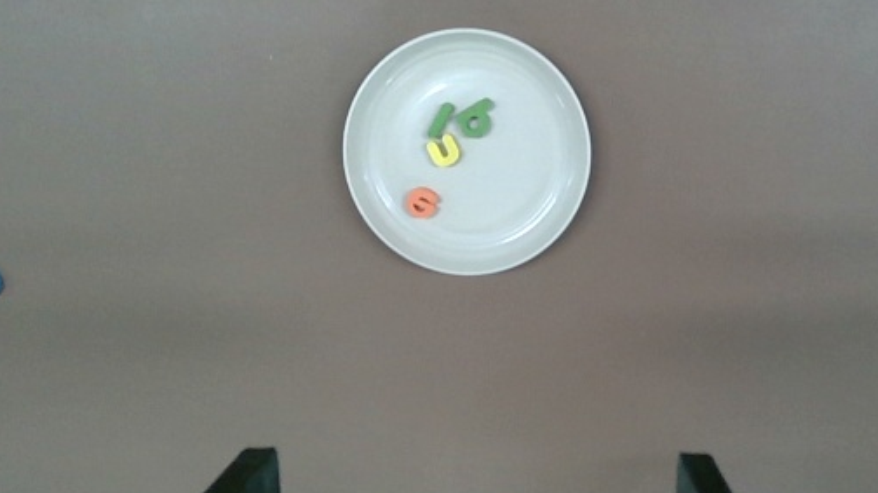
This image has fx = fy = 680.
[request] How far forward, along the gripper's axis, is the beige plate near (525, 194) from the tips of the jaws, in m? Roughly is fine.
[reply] The beige plate near (525, 194) is 0.41 m ahead.
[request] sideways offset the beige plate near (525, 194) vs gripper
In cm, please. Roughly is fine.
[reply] My estimate is 1 cm right.
